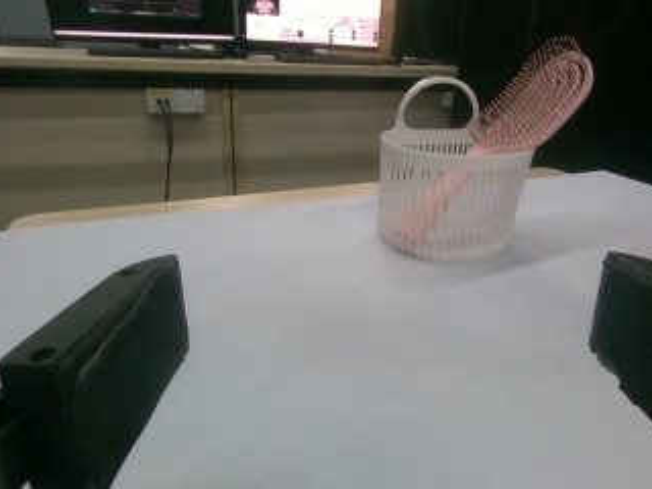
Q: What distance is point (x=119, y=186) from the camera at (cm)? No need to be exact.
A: 142 centimeters
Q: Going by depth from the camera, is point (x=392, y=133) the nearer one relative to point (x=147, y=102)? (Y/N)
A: Y
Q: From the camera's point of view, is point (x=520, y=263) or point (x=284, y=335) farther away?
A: Point (x=520, y=263)
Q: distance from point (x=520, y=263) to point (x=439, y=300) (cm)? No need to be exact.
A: 11 centimeters
